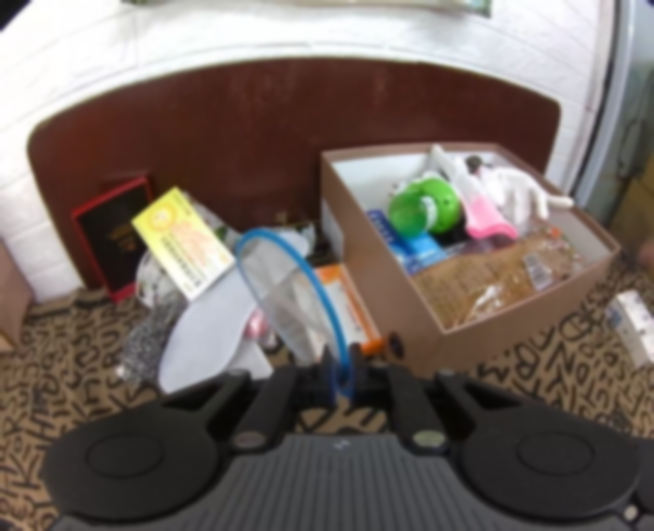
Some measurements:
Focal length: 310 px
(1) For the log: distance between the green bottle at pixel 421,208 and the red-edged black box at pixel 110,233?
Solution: 13.7 inches
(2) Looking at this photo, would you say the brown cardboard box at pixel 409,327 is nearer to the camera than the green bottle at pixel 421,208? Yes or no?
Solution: yes
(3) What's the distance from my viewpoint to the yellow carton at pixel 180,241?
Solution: 11.3 inches
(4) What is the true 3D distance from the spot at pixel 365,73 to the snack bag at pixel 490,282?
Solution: 10.6 inches
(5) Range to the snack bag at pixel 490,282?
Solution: 10.1 inches
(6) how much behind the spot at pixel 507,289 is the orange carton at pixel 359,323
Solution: 1.7 inches
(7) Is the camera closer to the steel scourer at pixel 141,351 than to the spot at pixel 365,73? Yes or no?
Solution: yes
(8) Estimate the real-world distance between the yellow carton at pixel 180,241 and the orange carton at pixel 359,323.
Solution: 8.0 inches
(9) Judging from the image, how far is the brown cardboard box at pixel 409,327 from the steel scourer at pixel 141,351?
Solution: 9.4 inches
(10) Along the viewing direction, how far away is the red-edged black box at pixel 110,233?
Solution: 11.2 inches
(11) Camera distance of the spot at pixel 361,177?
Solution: 14.7 inches
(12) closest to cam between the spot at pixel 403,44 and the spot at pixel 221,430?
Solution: the spot at pixel 221,430
